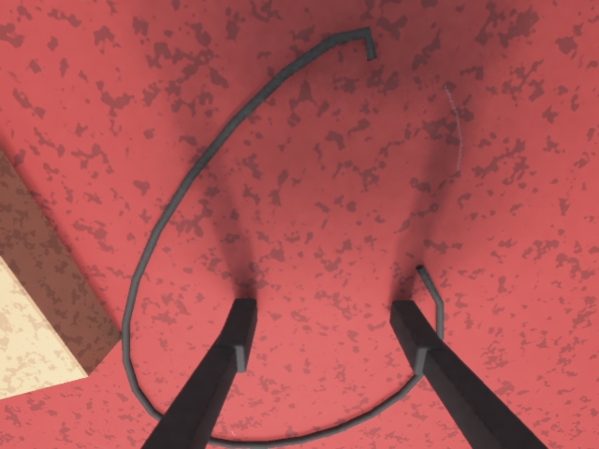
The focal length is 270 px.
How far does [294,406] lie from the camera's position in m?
0.152

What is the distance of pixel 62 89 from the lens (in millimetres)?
101

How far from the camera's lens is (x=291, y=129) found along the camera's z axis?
4.14 inches

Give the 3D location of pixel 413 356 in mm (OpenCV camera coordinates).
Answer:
(43, 50, 102)

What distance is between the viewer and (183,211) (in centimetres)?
11.6

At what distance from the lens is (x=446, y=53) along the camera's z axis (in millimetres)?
97

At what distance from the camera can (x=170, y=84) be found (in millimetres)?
100

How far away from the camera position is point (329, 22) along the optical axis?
0.308ft

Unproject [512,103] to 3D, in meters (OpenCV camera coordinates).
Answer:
(0.081, -0.046, 0.102)

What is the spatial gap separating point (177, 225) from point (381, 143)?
9.2 cm

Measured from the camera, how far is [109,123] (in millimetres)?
104

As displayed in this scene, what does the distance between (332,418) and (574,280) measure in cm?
14.2

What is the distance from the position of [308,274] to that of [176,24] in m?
0.109

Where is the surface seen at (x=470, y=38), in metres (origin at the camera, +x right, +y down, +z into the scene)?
(0.060, -0.066, 0.095)

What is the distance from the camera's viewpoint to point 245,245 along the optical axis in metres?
0.121
